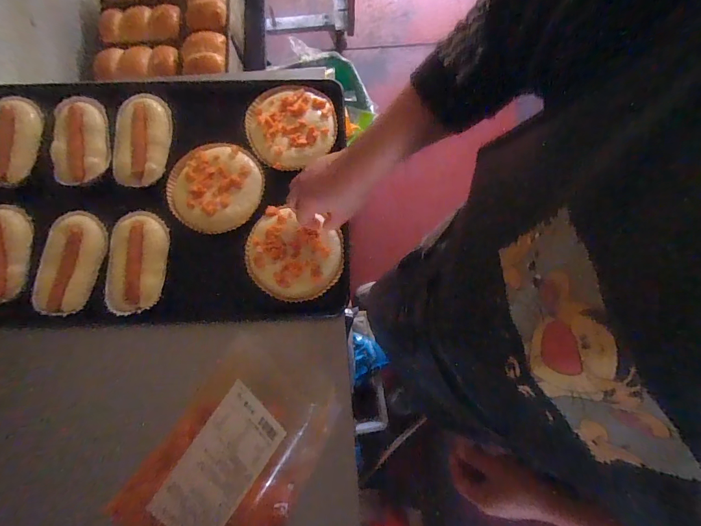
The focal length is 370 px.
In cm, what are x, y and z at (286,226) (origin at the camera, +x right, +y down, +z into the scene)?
(-9.8, -5.6, 57.3)

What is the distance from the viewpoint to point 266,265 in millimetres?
565

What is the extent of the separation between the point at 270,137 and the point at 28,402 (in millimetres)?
535

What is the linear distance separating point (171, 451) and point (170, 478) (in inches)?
1.30

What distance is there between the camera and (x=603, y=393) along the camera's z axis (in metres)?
0.221

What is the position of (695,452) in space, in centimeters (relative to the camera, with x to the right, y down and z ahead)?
(17.3, 9.5, 18.7)

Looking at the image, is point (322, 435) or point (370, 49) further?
point (370, 49)

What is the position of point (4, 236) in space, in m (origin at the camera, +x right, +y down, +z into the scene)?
(-0.531, -0.041, 0.572)

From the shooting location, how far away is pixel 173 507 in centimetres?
48.3

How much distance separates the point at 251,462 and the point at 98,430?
26.6 centimetres

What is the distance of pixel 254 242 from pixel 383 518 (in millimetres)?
814

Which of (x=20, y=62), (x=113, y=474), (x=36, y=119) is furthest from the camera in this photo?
(x=20, y=62)

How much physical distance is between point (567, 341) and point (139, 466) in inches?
22.23

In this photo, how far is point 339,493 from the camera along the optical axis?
3.384 feet

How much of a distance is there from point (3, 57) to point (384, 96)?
1.378 metres

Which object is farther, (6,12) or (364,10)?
(364,10)

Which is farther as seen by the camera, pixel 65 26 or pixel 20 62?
pixel 65 26

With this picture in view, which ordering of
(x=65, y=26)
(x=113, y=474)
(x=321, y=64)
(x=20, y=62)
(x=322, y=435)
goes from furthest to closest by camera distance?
(x=321, y=64) → (x=65, y=26) → (x=20, y=62) → (x=113, y=474) → (x=322, y=435)

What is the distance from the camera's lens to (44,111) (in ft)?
2.098

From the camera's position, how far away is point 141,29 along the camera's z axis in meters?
0.912

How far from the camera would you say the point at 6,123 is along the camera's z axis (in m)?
0.610

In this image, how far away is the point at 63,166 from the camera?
0.578m

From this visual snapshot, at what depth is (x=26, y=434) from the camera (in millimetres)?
532
